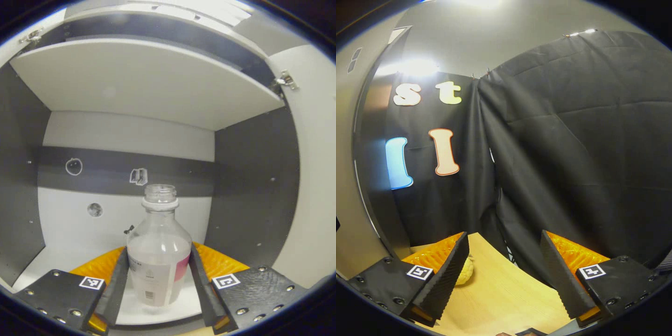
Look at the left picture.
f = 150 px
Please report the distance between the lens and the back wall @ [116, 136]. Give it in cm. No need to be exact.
It's about 36 cm away.
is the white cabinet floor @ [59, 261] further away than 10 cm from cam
Yes
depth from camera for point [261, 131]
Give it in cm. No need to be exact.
It's 30 cm away.
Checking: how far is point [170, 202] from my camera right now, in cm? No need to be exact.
12 cm or so.
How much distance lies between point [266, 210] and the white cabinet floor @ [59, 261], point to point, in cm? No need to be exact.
About 55 cm.
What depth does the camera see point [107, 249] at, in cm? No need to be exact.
I'd estimate 33 cm.
